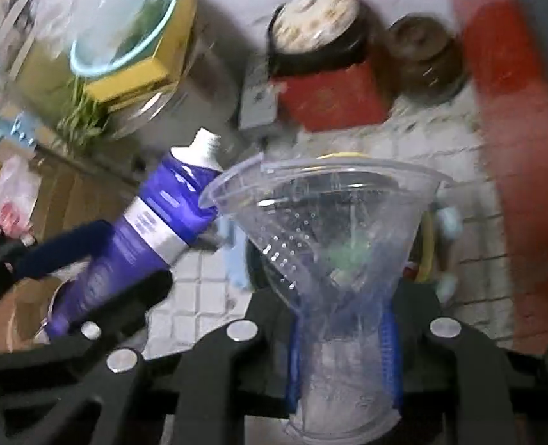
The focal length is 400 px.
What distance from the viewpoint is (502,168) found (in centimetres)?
64.5

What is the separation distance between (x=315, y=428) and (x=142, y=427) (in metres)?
0.05

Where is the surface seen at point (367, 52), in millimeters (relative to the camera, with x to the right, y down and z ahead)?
(210, -391, 831)

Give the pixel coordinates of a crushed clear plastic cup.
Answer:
(334,246)

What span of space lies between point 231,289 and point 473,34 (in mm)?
891

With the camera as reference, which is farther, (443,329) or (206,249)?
(206,249)

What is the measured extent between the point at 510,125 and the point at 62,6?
88.5 cm

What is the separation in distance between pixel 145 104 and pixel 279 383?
36.66 inches

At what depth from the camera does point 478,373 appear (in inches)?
2.55

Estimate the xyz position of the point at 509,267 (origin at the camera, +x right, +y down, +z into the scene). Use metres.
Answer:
(0.519, 0.119, 0.770)

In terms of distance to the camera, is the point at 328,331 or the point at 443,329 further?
the point at 328,331

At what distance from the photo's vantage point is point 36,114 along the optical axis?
90.0cm

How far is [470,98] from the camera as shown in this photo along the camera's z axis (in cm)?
94.4

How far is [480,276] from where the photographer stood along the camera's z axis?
0.82m

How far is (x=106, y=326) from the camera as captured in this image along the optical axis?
0.14 meters

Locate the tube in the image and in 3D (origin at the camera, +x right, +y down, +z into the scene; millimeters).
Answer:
[148, 226], at (-61, 4, 184)

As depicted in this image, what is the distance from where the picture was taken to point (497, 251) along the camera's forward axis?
0.82 metres

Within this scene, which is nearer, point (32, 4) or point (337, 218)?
point (337, 218)

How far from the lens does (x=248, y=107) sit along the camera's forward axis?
1.08m
